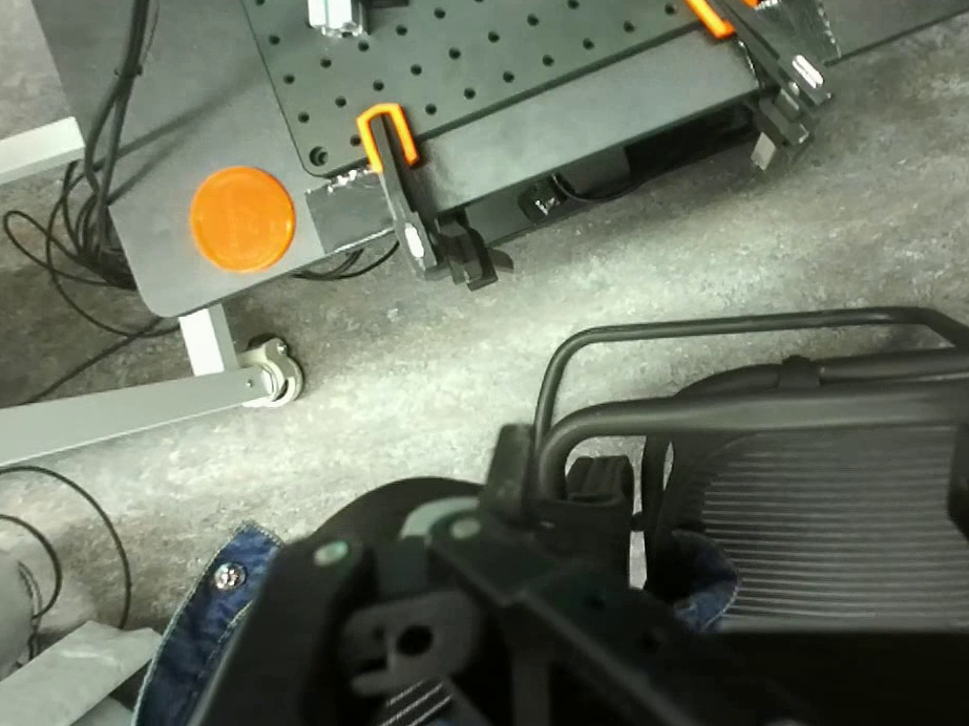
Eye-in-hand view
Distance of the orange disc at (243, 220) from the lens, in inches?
The orange disc at (243, 220) sits about 19.5 in away.

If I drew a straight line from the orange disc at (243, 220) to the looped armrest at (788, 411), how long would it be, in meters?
They're about 0.388 m apart.

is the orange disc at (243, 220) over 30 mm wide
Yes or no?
Yes

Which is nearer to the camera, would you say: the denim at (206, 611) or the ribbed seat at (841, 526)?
The denim.

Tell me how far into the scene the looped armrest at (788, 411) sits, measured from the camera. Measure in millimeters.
Around 543 mm.

